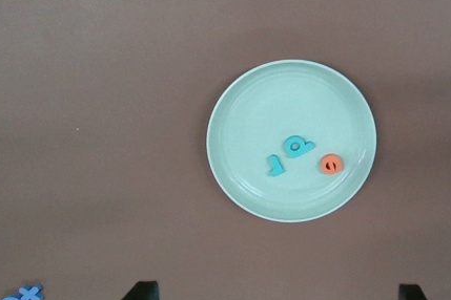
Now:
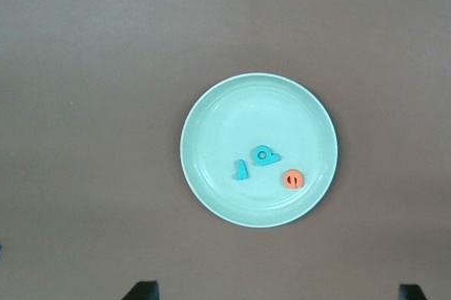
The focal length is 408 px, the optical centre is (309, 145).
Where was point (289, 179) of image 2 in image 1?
[328, 166]
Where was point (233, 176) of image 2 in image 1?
[268, 173]
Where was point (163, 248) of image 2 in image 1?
[209, 257]
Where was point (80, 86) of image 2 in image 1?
[82, 109]
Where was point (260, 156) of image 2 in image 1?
[293, 148]
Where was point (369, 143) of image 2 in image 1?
[405, 111]
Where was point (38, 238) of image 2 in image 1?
[78, 272]
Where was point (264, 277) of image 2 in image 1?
[317, 265]
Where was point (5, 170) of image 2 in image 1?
[25, 211]
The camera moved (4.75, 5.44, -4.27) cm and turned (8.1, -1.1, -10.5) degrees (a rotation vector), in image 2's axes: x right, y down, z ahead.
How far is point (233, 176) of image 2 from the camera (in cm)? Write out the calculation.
Same point in image 1: (268, 173)
Lens distortion: small
Without the rotation = (268, 173) rotated by (-8.1, 1.1, 10.5) degrees = (265, 224)
Parallax in y = 224 - 176 = 48 px
Pixels from centre = 224 - 145 = 79 px
Depth = (focal length * move down - pixels from centre * move ahead) / parallax = (408 * 5.44 - 79 * (-4.27)) / 48 = (2219.52 - (-337.33)) / 48 = 2556.85 / 48 = 53.3 cm
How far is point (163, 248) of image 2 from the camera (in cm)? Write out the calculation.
Same point in image 1: (209, 257)
Lens distortion: small
Without the rotation = (209, 257) rotated by (-8.1, 1.1, 10.5) degrees = (188, 300)
Parallax in y = 300 - 248 = 52 px
Pixels from centre = 300 - 145 = 155 px
Depth = (focal length * move down - pixels from centre * move ahead) / parallax = (408 * 5.44 - 155 * (-4.27)) / 52 = (2219.52 - (-661.85)) / 52 = 2881.37 / 52 = 55.4 cm
